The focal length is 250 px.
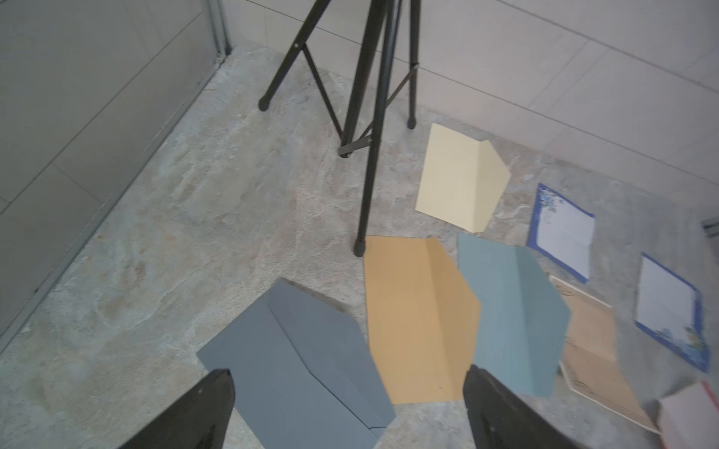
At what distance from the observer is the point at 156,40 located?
376mm

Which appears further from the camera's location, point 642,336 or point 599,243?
point 599,243

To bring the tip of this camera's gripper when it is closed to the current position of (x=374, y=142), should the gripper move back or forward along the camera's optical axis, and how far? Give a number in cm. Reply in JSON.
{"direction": "forward", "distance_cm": 18.6}

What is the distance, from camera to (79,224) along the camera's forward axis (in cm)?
34.3

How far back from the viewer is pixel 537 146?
1.866 ft

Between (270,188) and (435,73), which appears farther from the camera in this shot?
(435,73)

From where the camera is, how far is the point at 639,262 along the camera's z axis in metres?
0.487

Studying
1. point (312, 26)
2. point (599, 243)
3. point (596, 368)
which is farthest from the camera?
point (599, 243)

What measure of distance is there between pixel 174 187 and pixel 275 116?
201 mm

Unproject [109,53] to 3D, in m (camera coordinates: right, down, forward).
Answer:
(-0.311, -0.225, 0.327)

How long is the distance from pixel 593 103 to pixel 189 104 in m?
0.750

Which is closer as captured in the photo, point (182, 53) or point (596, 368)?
point (596, 368)

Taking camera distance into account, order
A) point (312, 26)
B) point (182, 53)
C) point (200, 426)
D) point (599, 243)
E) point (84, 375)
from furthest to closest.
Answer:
point (599, 243), point (182, 53), point (312, 26), point (84, 375), point (200, 426)

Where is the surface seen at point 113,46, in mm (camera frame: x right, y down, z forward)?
(-308, -234, 328)

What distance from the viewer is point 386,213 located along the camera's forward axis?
16.44 inches

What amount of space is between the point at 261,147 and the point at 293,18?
25.9 centimetres

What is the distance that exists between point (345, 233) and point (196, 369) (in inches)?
9.62

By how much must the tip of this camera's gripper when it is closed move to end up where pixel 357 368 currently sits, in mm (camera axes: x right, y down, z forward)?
(11, 107, 223)

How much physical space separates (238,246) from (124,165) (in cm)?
22.3

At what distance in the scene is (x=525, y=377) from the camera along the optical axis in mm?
359

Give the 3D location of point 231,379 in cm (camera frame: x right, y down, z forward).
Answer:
(-4.4, 5.0, 9.3)

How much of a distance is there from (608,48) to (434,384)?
1.890 ft

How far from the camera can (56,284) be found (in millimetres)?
295

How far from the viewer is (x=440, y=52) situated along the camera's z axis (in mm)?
492

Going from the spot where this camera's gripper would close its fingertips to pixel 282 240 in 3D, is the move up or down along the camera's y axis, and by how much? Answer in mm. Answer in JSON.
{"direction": "up", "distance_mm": 44}

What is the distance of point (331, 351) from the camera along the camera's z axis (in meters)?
0.319

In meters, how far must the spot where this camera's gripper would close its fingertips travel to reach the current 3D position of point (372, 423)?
0.259
